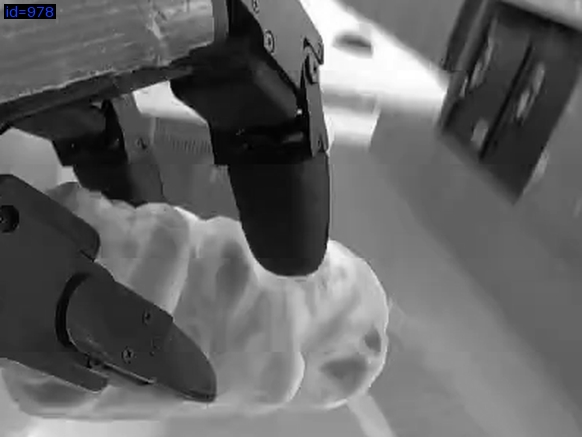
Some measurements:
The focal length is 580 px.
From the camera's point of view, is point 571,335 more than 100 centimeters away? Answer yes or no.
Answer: Yes.
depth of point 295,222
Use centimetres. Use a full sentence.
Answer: The camera sees point 295,222 at a depth of 14.4 centimeters.
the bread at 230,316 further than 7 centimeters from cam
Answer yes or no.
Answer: Yes.
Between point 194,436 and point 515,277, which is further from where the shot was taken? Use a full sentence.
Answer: Seen from the camera, of point 515,277 and point 194,436 the further one is point 515,277.
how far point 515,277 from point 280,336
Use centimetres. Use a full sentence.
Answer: The straight-line distance between point 515,277 and point 280,336 is 210.6 centimeters.
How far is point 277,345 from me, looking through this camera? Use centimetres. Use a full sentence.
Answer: Along the camera's viewing axis, point 277,345 is 15.2 centimeters out.
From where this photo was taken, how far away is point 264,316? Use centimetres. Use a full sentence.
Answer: The distance from the camera to point 264,316 is 15.1 centimeters.
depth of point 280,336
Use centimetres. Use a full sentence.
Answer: Point 280,336 lies at roughly 15.2 centimeters from the camera.
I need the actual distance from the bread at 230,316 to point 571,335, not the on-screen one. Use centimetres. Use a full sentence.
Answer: A straight line from the bread at 230,316 to point 571,335 would be 196.3 centimeters long.
